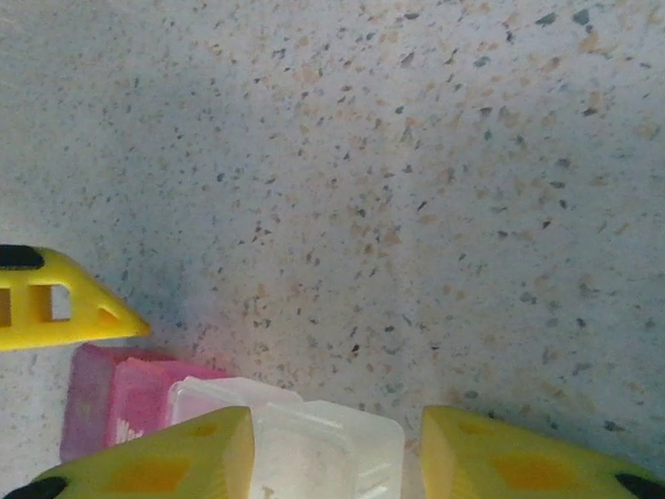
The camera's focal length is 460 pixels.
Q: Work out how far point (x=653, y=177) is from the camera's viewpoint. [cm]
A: Roughly 8 centimeters.
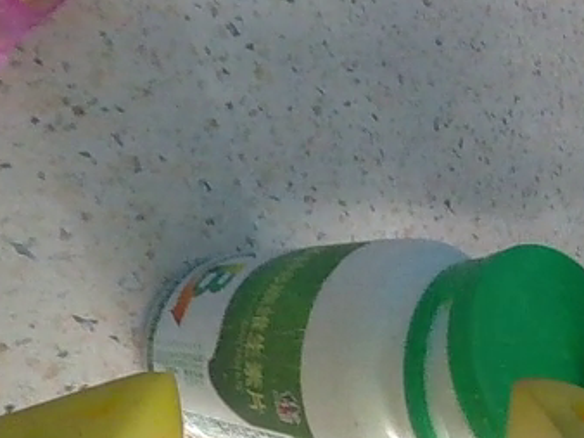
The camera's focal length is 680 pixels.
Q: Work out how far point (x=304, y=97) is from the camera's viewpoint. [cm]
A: Roughly 23 centimeters.
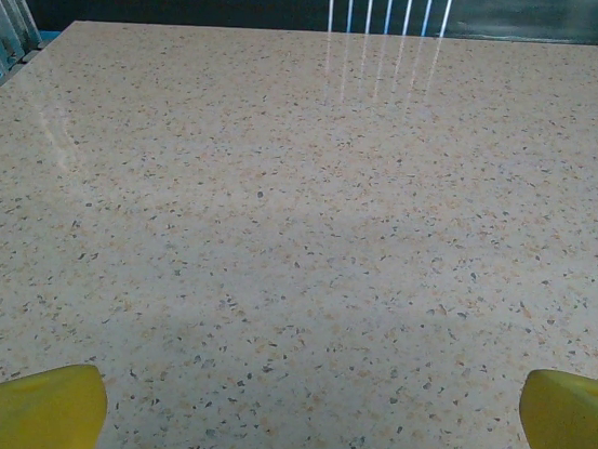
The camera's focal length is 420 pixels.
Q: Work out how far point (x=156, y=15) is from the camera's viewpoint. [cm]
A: Roughly 43 centimeters.
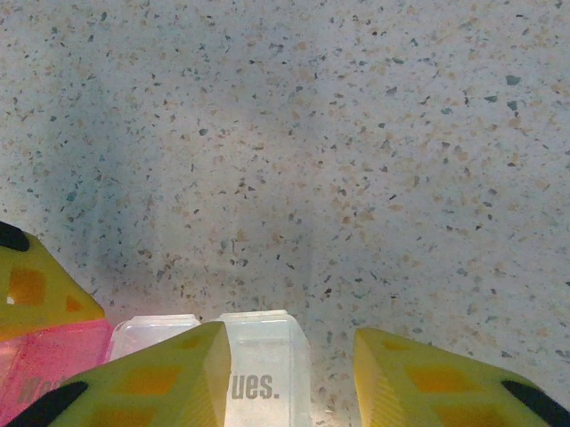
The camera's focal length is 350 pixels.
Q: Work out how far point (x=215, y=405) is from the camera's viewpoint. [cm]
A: Roughly 8 centimeters.
